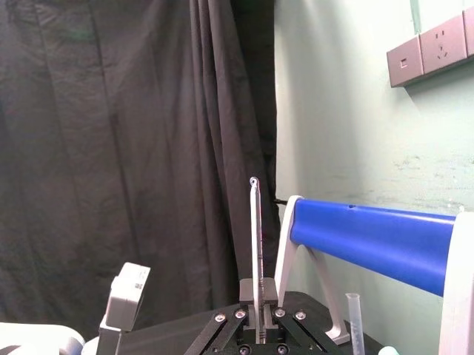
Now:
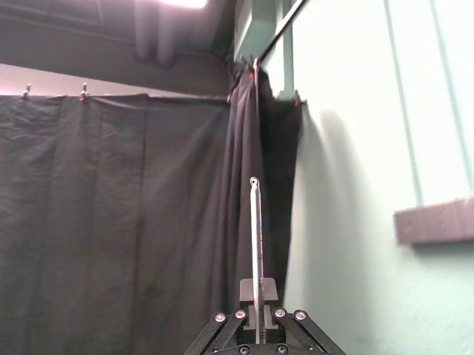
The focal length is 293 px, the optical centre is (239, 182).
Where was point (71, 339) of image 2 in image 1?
[74, 239]
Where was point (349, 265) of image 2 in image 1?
[338, 127]
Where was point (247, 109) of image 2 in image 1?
out of view
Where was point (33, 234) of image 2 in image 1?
out of view
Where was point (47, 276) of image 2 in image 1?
[31, 186]
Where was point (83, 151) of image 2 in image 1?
[23, 44]
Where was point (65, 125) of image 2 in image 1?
out of view
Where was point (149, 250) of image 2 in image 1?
[130, 145]
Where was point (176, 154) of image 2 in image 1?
[135, 33]
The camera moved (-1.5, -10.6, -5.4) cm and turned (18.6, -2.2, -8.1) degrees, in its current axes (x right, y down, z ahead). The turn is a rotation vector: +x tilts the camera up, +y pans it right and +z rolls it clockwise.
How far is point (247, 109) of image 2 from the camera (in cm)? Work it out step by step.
In image 1: out of view, so can't triangulate
Depth by eye ≈ 113.1 cm
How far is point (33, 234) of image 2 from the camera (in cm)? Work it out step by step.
In image 1: out of view, so can't triangulate
Depth by eye ≈ 114.5 cm
